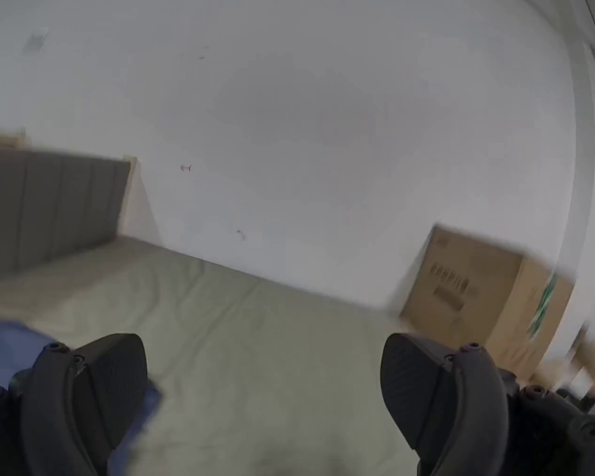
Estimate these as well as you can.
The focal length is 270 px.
What's the distance from my viewpoint to the point at <401, 123> in cm? Return JSON.
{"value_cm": 118.6}
How far is it from the point at <168, 410> over to the point at <272, 307> in cm? Return JSON.
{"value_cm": 64.6}
Say which is nearer to the lens: the point at <272, 307> or the point at <203, 408>. Return JSON.
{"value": "point at <203, 408>"}
